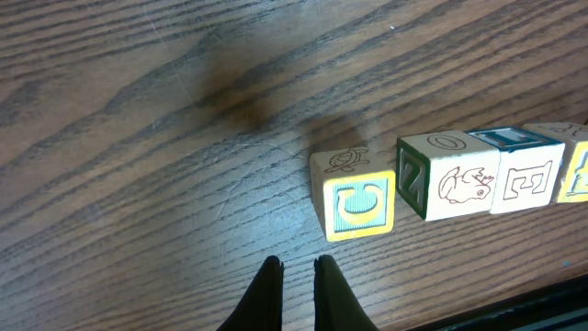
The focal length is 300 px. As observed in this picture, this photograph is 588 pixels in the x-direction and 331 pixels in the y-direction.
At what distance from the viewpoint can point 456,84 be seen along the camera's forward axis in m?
0.139

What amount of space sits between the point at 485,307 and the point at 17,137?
0.914ft

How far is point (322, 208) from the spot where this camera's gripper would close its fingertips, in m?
0.036

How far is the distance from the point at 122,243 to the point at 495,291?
229mm

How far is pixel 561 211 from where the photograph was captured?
0.584ft

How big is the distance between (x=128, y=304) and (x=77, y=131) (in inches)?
3.89

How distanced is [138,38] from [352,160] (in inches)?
3.91

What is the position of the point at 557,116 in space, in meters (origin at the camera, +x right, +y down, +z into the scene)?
(0.136, -0.026, 0.153)

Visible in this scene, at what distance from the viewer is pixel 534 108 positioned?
15.0 centimetres

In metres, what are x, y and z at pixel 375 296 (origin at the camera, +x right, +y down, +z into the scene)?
(0.050, 0.081, 0.184)

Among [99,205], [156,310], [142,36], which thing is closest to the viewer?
[142,36]

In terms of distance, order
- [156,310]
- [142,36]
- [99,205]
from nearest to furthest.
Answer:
1. [142,36]
2. [99,205]
3. [156,310]

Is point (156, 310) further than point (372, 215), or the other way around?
point (156, 310)

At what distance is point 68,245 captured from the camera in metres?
0.145

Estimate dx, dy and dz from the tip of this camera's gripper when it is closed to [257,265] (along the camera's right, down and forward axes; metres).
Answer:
(-0.020, 0.021, 0.069)

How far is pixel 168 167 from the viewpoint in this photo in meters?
0.136

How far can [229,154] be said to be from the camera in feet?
0.452

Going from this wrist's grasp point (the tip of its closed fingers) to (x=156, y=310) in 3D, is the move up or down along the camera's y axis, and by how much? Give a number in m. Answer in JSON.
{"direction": "down", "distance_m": 0.048}

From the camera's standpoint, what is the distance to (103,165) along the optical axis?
132mm

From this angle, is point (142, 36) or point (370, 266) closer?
point (142, 36)

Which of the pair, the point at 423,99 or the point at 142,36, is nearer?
the point at 142,36

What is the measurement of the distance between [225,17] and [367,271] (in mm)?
151

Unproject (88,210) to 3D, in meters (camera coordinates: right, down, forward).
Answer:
(-0.097, 0.021, 0.139)

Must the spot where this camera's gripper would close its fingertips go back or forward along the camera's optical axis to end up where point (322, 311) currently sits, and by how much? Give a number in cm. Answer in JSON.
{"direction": "back", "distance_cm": 2.7}

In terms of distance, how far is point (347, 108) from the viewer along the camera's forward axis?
0.137 metres

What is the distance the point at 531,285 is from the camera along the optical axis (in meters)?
0.199

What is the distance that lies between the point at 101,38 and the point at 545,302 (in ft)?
0.962
